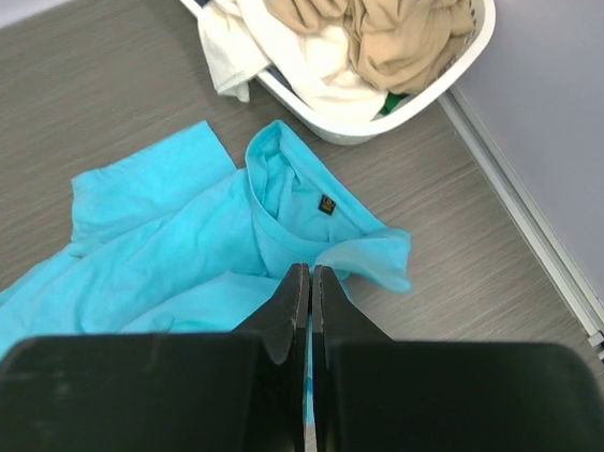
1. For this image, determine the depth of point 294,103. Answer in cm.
38.0cm
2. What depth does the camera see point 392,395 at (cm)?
3.2cm
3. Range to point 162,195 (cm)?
45.2cm
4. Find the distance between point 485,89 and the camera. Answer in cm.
47.9cm
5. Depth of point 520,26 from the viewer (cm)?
39.1cm
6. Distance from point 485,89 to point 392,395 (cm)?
52.2cm
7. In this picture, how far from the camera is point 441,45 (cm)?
41.0cm
